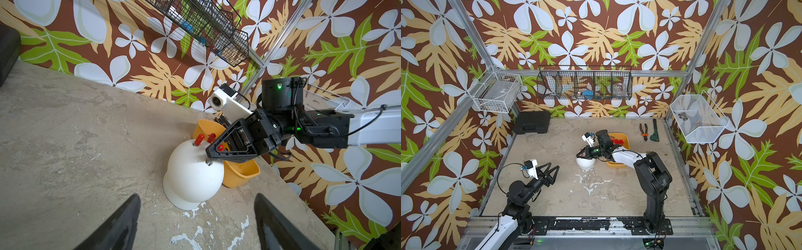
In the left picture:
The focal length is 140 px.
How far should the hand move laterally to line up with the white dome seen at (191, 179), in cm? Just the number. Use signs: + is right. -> -1.4
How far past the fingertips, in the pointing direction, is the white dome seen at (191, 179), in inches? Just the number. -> 4.4
